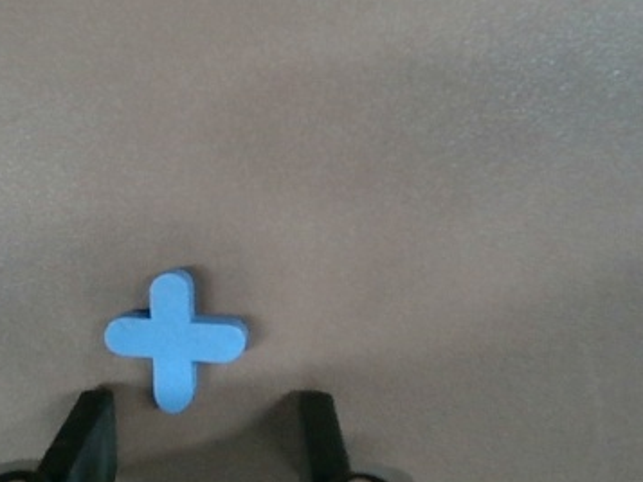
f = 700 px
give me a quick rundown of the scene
A blue plus-shaped piece with rounded ends sits on a plain brownish-grey surface, left of centre in the lower half. Two dark gripper fingers come in from the bottom edge, spread apart. The rest of the surface looks empty.
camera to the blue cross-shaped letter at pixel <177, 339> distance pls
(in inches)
5.7 inches.
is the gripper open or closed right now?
Open
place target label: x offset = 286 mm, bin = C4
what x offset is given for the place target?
The x offset for the place target is 286 mm.
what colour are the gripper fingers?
Black
